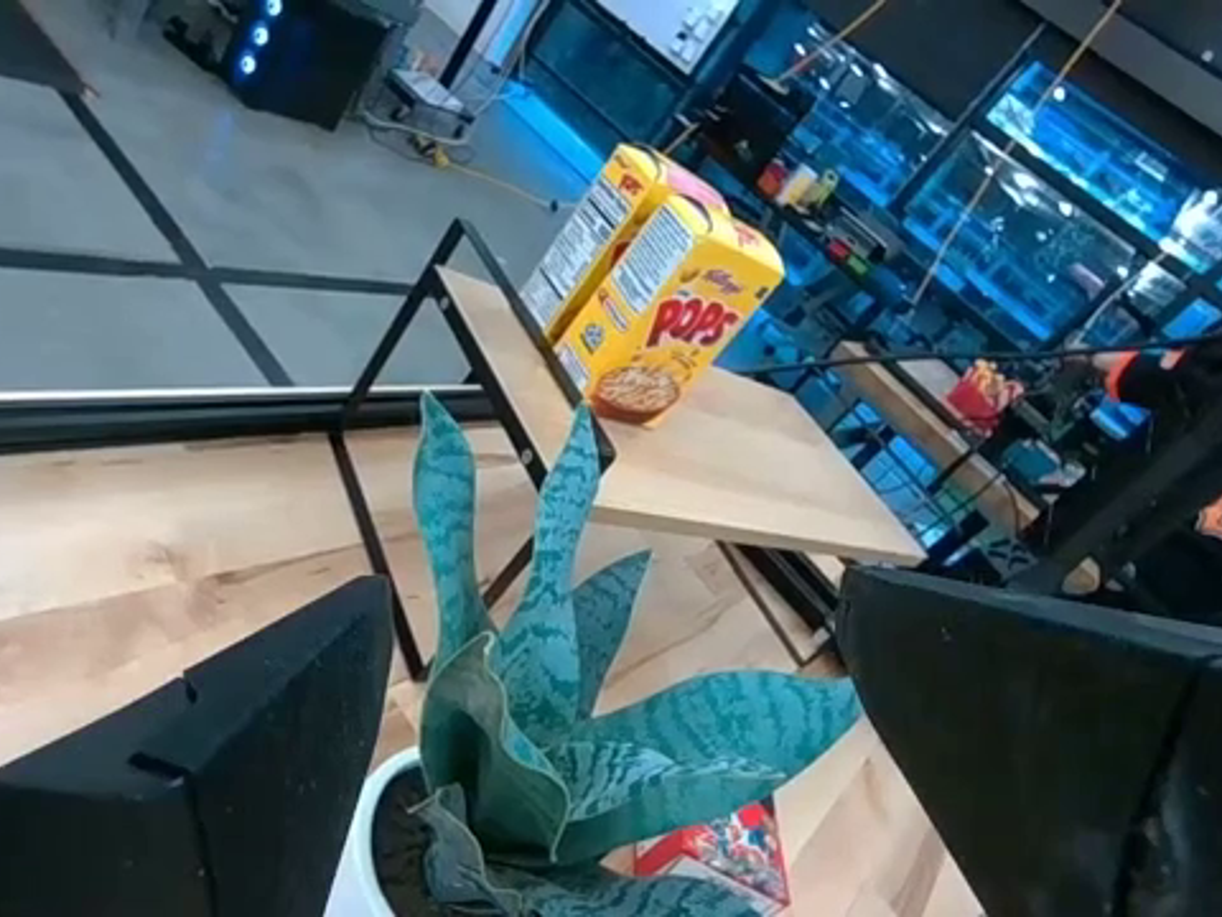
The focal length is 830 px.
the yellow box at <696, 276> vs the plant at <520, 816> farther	yellow box
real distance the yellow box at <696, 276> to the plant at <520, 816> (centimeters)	29.2
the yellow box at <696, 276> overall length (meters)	0.126
